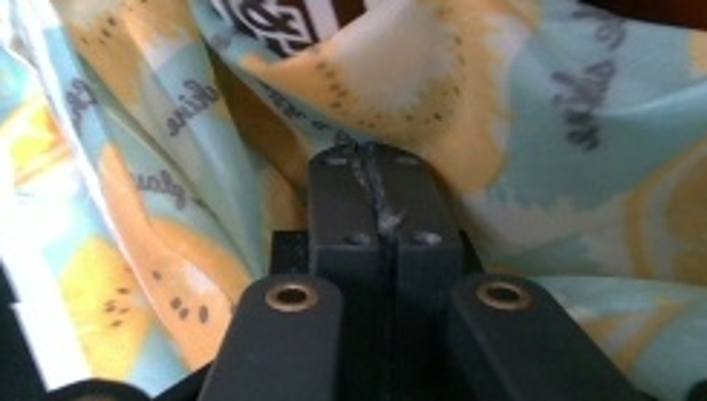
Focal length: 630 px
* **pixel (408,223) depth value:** 8.2 cm
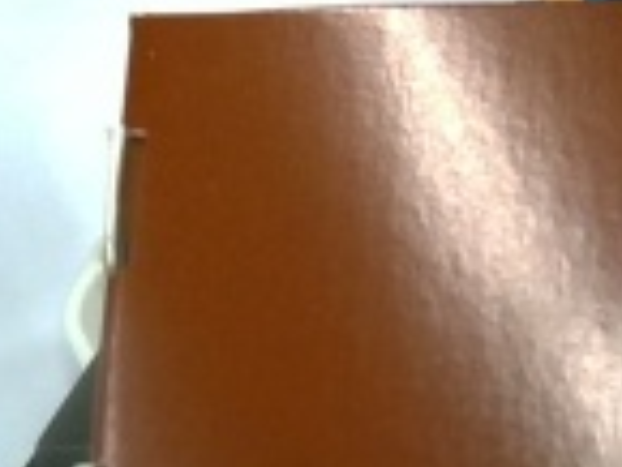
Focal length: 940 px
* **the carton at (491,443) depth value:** 7.1 cm
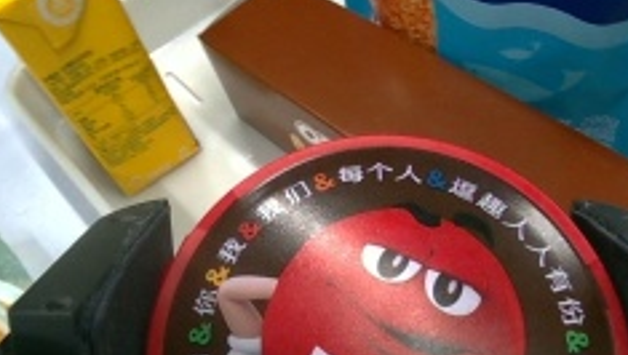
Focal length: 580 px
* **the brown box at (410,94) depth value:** 20.6 cm
